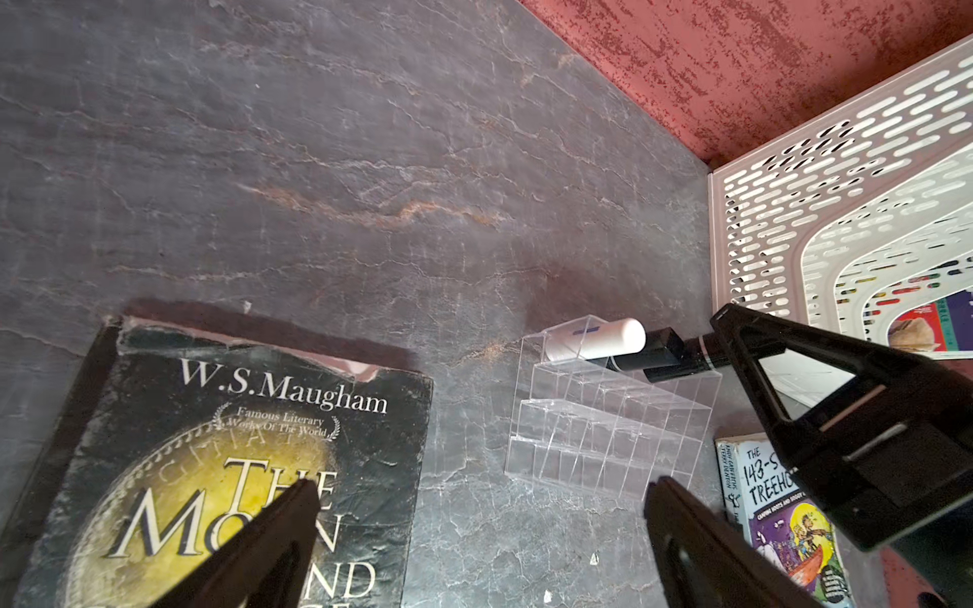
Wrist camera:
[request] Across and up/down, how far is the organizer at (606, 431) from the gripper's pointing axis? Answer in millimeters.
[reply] Right 106 mm, down 137 mm.
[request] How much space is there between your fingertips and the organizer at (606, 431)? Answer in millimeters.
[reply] About 230 mm.
